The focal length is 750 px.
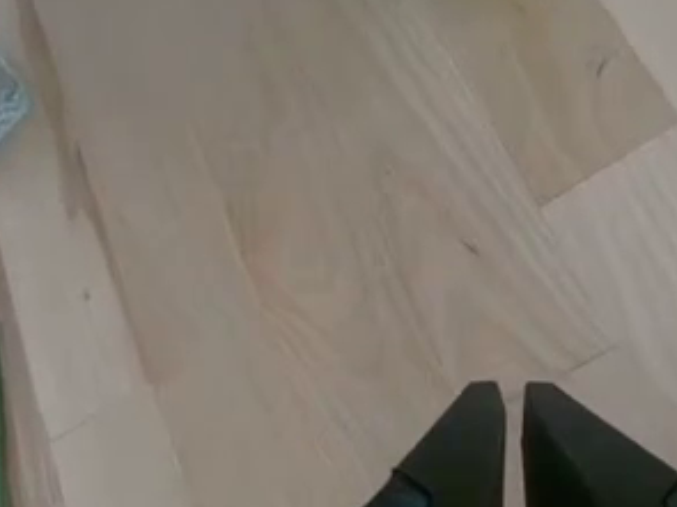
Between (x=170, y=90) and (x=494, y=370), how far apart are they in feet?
0.541

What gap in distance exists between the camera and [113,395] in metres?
0.267

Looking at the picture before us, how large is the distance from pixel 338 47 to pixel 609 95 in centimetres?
9.7

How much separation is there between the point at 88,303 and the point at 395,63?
0.461 ft

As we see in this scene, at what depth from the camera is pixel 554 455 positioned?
80mm

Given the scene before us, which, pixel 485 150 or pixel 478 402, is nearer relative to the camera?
pixel 478 402

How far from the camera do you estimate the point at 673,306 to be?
0.190 m

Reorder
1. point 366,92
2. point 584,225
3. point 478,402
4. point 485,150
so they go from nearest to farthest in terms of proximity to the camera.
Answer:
point 478,402, point 584,225, point 485,150, point 366,92

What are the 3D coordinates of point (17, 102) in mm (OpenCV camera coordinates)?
(-127, -60, 319)

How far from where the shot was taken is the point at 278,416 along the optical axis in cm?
23.6

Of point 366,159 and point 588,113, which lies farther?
point 366,159

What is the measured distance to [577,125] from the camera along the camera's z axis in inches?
8.46

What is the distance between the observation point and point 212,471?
0.242 metres

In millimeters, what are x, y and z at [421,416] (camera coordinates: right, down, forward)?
(25, 48, 215)

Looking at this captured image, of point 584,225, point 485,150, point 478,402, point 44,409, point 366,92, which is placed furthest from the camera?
point 44,409

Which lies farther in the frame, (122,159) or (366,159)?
(122,159)

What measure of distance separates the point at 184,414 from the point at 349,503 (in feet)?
0.219

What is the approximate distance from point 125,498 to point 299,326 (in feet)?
0.273

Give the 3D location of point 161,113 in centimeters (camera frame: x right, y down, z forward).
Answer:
(-6.4, -5.2, 29.0)

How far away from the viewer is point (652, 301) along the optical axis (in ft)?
0.631

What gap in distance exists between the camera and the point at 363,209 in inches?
9.49

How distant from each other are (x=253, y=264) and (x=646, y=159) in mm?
130

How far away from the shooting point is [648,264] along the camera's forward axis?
19.5cm
